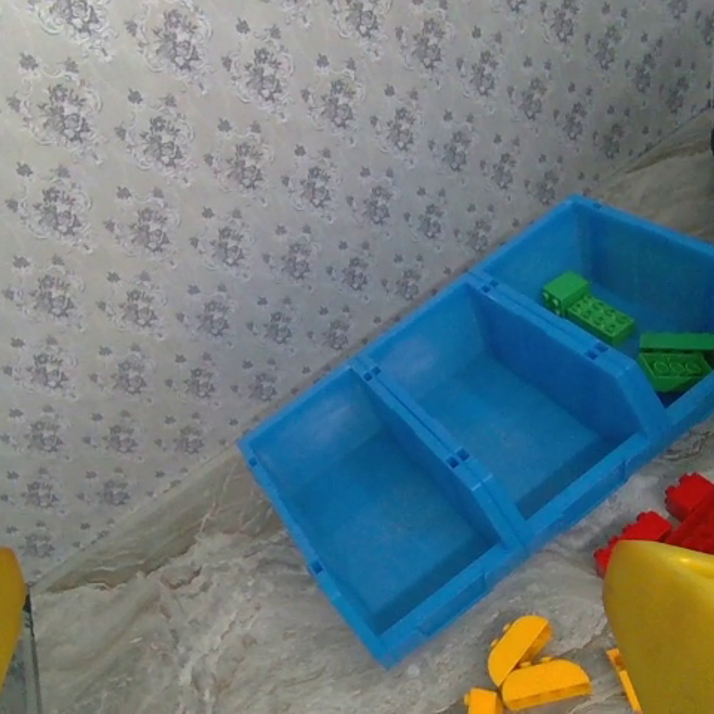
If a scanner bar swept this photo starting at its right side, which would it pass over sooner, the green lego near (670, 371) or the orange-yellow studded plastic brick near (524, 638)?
The green lego.

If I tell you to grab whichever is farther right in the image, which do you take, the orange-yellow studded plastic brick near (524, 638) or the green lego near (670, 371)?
The green lego.

